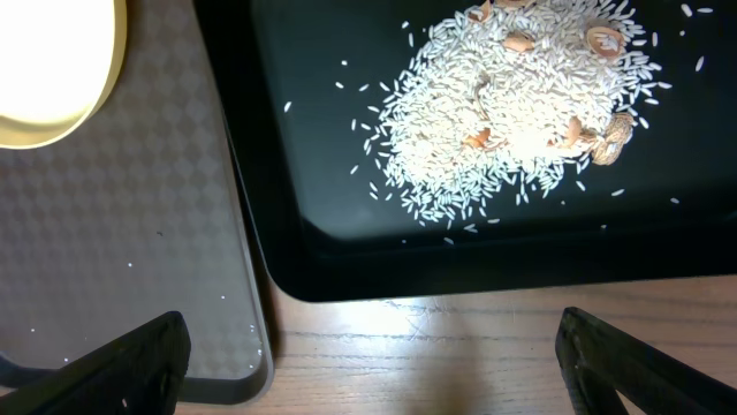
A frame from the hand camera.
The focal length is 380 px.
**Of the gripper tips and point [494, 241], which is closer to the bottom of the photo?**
the gripper tips

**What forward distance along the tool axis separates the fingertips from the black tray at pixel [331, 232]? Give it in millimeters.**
142 mm

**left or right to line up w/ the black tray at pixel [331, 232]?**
left

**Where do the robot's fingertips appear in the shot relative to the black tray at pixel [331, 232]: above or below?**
below

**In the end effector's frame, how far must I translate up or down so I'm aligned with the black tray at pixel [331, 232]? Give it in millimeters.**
down: 45 mm

